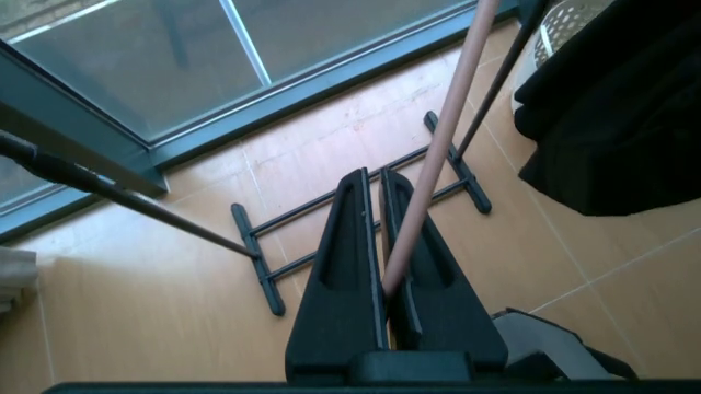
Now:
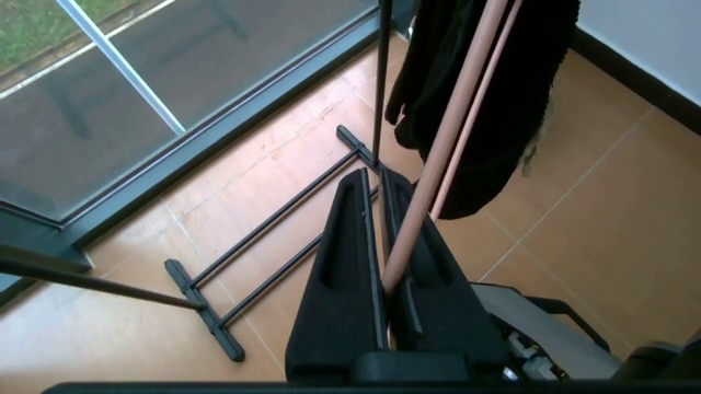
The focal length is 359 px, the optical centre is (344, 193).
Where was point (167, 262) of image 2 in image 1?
[233, 205]
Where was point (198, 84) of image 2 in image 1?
[300, 38]
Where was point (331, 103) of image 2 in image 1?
[426, 85]
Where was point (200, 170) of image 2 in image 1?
[282, 123]
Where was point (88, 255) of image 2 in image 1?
[166, 179]
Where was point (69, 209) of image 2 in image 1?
[159, 133]
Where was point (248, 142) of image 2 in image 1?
[333, 106]
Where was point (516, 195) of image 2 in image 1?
[601, 232]
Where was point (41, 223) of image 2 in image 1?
[132, 140]
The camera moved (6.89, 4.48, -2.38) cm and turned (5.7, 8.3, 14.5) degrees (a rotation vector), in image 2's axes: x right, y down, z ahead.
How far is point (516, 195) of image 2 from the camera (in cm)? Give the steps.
In image 1: (601, 232)
Lens distortion: too large to triangulate
Depth by eye ~ 121.9 cm
